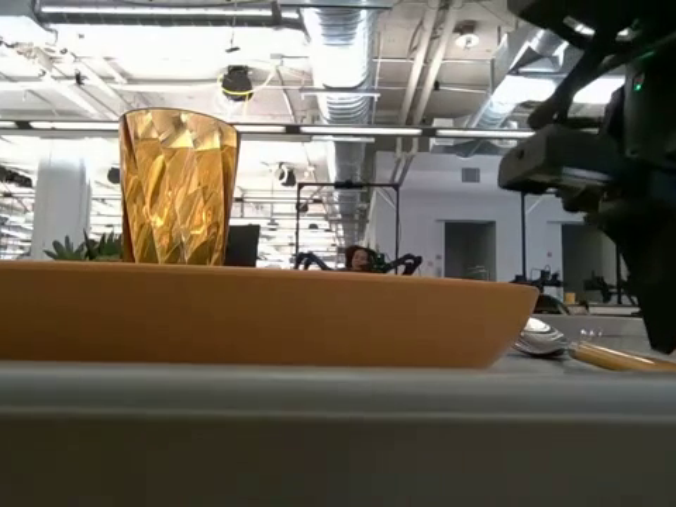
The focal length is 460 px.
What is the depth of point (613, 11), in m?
0.22
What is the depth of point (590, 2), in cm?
21.4
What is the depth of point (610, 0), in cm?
21.2
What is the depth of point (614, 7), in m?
0.22
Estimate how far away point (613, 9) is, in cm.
21.7
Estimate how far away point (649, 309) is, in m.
0.23
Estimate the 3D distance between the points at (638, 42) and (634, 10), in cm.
3.4
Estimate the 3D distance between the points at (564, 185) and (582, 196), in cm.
1.4
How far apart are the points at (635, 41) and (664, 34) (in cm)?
1.7
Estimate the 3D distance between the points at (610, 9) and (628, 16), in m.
0.01
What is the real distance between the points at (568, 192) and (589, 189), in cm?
1.3
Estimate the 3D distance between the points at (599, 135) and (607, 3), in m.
0.07
